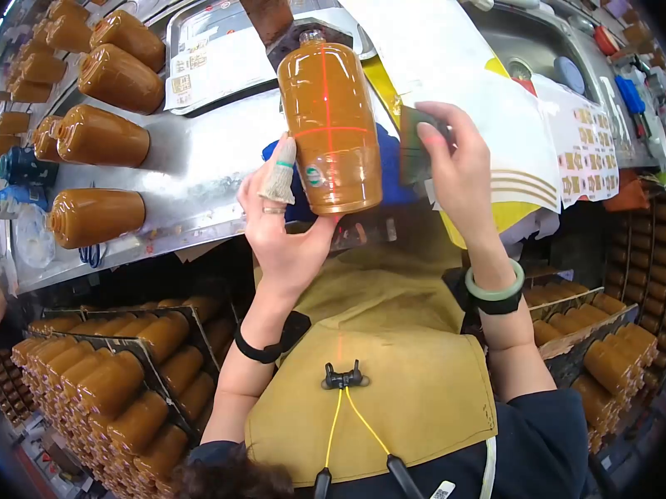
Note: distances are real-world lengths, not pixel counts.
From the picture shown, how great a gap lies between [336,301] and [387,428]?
248mm

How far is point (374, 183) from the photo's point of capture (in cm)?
24.0

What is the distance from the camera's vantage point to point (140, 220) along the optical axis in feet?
1.10

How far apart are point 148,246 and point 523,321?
570 mm

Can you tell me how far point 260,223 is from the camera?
216mm

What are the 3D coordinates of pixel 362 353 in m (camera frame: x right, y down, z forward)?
(0.028, 0.095, 0.219)

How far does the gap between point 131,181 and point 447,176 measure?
1.597 feet

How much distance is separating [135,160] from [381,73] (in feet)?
1.35

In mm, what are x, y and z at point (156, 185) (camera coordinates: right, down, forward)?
(-295, -106, 344)

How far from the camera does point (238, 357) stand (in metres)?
0.31

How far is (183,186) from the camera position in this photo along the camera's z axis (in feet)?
1.12

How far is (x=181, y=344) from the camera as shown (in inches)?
21.88

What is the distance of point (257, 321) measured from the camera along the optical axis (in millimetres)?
283

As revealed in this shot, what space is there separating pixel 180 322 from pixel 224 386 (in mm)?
337

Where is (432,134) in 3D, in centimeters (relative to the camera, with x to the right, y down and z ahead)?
(10.3, -11.6, 22.9)

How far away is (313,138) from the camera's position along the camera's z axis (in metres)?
0.20

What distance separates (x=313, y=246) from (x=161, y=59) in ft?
1.53

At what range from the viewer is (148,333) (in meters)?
0.46
